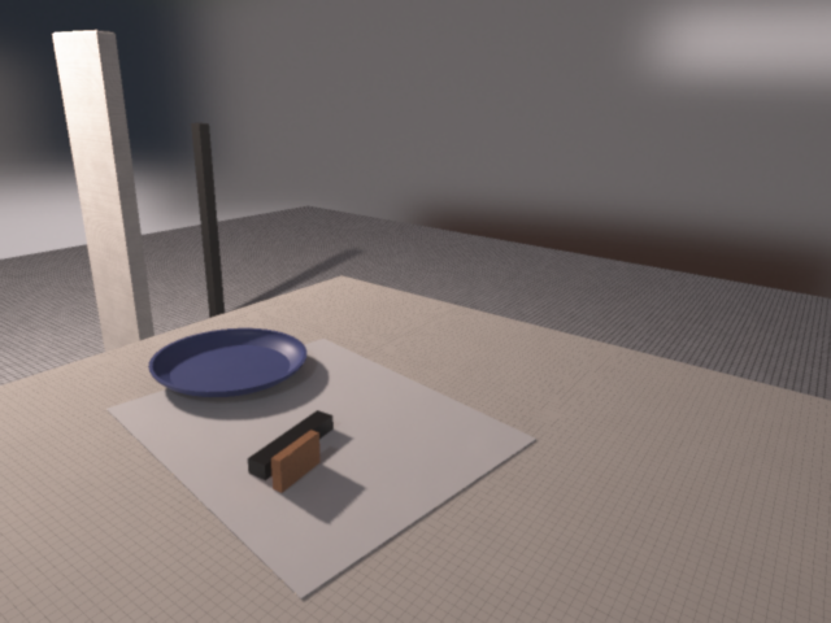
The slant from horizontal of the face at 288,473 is 90°.
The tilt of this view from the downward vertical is 70°.
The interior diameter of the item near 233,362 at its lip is 18 centimeters.
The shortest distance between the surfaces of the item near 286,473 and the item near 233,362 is 13 centimeters.
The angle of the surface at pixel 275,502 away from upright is 90°.
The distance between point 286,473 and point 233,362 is 28 centimeters.
